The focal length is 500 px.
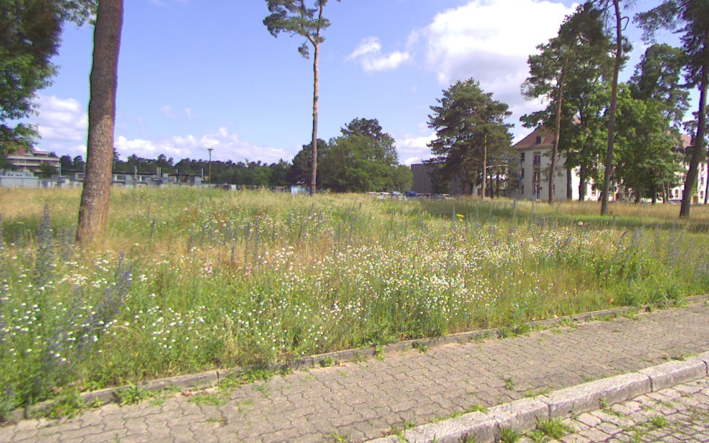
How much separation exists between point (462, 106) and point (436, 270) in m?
53.9

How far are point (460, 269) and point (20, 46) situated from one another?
417 inches

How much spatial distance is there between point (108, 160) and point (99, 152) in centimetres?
32

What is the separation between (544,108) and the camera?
189 feet

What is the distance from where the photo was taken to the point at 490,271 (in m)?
6.03

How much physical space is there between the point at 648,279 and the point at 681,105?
283ft

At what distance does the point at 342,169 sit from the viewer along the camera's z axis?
75504 millimetres

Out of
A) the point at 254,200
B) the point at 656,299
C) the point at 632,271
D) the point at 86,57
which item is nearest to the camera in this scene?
the point at 656,299

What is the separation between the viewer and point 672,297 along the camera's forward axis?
6.74 metres

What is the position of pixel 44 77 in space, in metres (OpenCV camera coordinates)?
(-14.24, -6.39, 23.22)

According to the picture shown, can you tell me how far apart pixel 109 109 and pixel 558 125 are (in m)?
53.8

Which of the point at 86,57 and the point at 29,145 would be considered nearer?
the point at 86,57

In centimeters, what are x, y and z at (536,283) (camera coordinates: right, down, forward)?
(232, 75, 632)

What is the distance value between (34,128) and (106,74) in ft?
55.9

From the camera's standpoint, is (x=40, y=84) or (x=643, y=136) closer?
(x=40, y=84)

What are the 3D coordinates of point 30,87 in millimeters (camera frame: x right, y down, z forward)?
(-14039, -5626, 21907)

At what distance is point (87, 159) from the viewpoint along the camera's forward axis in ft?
35.2

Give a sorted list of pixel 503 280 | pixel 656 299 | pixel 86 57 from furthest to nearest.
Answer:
pixel 86 57
pixel 656 299
pixel 503 280

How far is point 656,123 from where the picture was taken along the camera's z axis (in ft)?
214

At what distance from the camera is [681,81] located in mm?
18774

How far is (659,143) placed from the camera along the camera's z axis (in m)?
60.2

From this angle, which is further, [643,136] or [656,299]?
[643,136]

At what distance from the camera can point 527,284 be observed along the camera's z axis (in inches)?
234
